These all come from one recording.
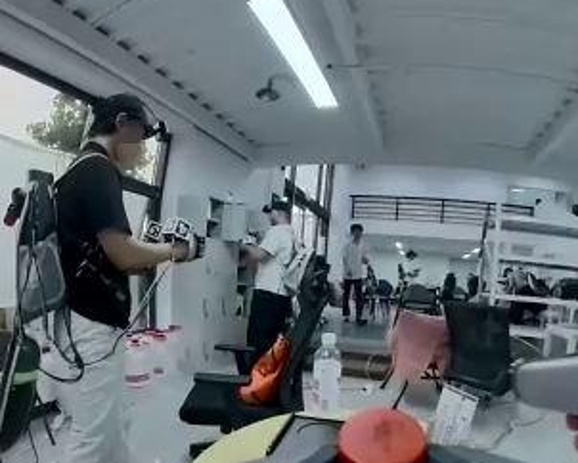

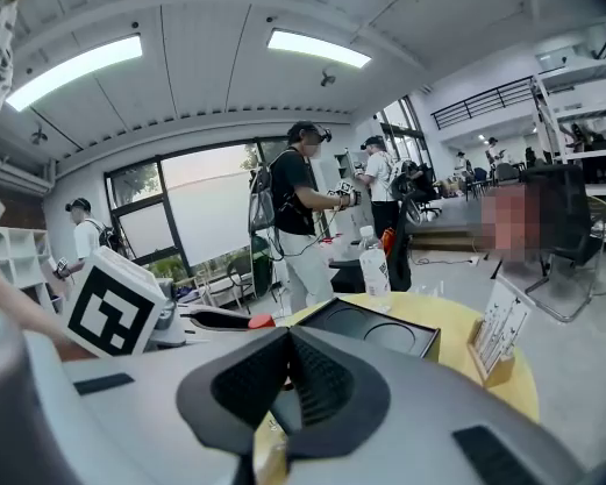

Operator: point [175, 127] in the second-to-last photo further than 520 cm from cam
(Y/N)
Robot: N
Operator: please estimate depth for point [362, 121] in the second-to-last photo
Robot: Roughly 335 cm from the viewpoint.
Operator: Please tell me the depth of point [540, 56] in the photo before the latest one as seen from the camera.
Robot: 161 cm.
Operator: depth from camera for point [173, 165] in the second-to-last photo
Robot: I'd estimate 345 cm.
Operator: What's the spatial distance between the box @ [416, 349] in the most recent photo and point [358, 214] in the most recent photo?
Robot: I'd say 288 cm.
